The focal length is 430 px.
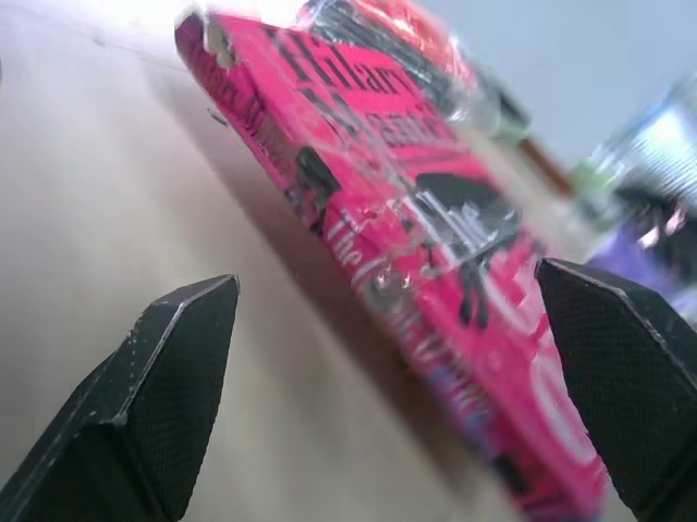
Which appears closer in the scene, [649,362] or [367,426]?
[649,362]

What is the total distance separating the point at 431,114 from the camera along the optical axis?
236 millimetres

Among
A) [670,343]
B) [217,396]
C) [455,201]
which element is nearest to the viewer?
[670,343]

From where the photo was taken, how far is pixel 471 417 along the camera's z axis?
0.132 metres

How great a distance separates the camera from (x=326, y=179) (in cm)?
14.0

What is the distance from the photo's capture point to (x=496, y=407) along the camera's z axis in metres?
0.128

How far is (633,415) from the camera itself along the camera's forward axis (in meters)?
0.067

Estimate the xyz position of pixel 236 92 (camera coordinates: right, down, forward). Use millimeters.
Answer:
(-39, -60, 151)

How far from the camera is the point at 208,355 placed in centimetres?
8.2

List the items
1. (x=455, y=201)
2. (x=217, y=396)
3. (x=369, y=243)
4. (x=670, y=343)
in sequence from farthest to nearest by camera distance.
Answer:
(x=455, y=201) → (x=369, y=243) → (x=217, y=396) → (x=670, y=343)

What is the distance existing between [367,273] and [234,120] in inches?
2.91

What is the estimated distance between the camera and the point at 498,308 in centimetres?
15.3

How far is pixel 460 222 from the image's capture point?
0.173 metres

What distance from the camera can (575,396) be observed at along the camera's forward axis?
0.084 m

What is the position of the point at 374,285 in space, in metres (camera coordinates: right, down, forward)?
(0.008, 0.007, 0.136)

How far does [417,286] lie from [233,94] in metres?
0.093

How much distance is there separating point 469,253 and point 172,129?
0.129 metres

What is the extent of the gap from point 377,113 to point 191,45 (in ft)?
0.259

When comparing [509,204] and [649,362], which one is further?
[509,204]

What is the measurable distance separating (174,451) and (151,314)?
0.022 meters

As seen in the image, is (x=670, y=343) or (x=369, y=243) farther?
(x=369, y=243)

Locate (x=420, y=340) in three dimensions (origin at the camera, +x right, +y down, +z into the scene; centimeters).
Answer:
(2.2, 2.4, 13.4)

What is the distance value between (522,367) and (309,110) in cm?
11.5
